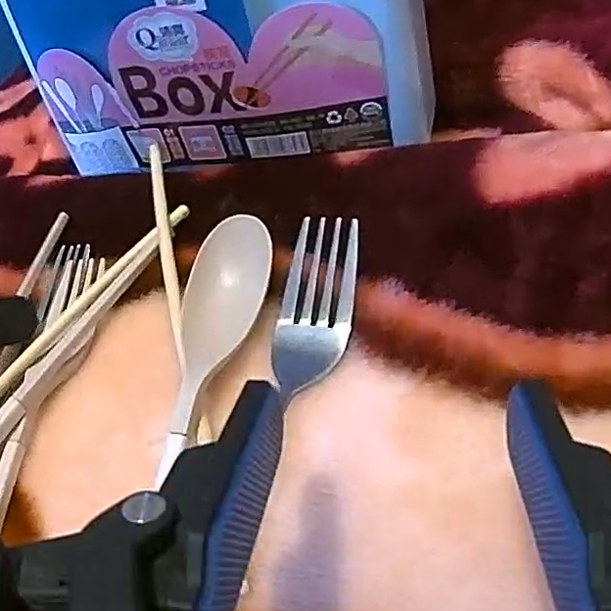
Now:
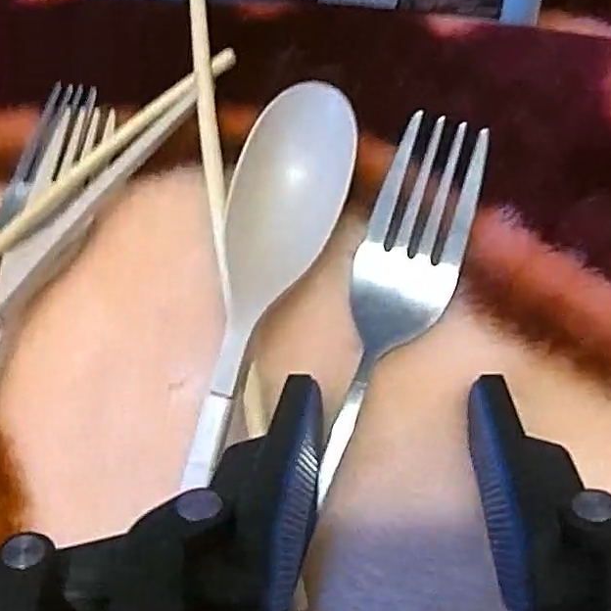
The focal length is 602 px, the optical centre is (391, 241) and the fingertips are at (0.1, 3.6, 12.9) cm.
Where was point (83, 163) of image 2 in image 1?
[83, 296]
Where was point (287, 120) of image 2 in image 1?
[221, 243]
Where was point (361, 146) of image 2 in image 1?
[276, 254]
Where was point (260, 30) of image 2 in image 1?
[209, 187]
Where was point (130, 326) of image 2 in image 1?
[118, 406]
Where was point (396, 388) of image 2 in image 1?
[310, 418]
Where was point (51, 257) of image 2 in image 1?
[60, 362]
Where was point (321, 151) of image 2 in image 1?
[246, 261]
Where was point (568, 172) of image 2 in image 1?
[439, 245]
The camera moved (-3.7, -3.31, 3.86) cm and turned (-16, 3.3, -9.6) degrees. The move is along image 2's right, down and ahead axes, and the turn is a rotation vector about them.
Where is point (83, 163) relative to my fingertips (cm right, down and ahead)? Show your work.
In image 1: (83, 296)
Lens distortion: too large to triangulate
Depth ~ 15.2 cm
Right of the camera ~ -8.7 cm
Down from the camera ~ -2.2 cm
From the fingertips = (right, down, depth) - fingertips = (-8.7, -2.2, 15.2) - (0.1, 3.6, 12.9) = (-8.8, -5.8, 2.3) cm
Between the fingers? no
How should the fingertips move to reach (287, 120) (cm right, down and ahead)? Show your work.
In image 1: (221, 243)
Lens distortion: small
Without the rotation = (221, 243) rotated by (16, -3.3, 9.6) degrees = (191, 36)
Shift in x = 191 - 287 = -96 px
Pixels from centre = 191 - 391 = -200 px
Depth = (focal length * move right - pixels from centre * move ahead) / shift = (602 * (-3.7) - (-200) * 3.86) / (-96) = (-2227.4 - (-772)) / (-96) = -1455.4 / (-96) = 15.2 cm
Right of the camera = (x - centre x) * depth / focal length = (287 - 391) * 15.2 / 602 = -2.6 cm
Down from the camera = (y - centre y) * depth / focal length = (120 - 241) * 15.2 / 602 = -3.1 cm
From the fingertips = (right, down, depth) - fingertips = (-2.6, -3.1, 15.2) - (0.1, 3.6, 12.9) = (-2.7, -6.7, 2.3) cm
Between the fingers? no
